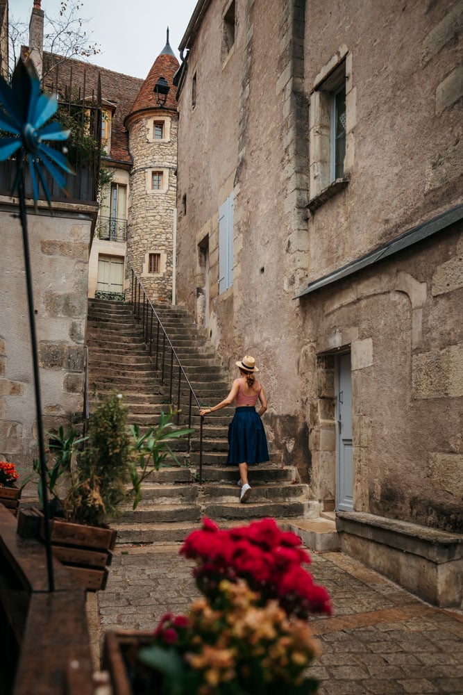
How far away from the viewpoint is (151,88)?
22.8 meters

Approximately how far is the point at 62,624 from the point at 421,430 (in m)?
3.60

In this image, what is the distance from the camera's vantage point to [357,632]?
3.43 m

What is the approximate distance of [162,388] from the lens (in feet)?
28.0

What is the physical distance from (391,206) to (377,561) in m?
2.88

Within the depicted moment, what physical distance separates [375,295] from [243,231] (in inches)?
168

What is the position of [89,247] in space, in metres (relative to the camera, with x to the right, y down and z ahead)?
(-1.58, -1.11, 6.99)

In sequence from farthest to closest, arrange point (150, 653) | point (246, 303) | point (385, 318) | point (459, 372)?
point (246, 303) > point (385, 318) > point (459, 372) > point (150, 653)

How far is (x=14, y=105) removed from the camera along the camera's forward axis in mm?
1938

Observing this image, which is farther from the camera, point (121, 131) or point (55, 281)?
point (121, 131)

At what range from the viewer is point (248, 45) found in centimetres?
948

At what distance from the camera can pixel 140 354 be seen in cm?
965

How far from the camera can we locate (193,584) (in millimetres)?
4344

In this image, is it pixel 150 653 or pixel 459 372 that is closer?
pixel 150 653

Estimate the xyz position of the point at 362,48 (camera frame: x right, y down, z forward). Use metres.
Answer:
(1.25, -2.86, 6.03)

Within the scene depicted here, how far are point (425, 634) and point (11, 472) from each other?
306 centimetres

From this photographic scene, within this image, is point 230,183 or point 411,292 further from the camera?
point 230,183

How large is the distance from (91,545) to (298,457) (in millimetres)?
4763

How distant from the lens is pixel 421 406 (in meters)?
4.64

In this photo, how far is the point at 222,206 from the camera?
1062 cm

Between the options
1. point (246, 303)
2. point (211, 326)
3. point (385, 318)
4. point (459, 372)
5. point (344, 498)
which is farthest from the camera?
point (211, 326)

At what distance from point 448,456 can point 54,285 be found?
4409mm

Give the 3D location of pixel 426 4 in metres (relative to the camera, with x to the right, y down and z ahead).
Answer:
(1.54, -2.71, 4.97)
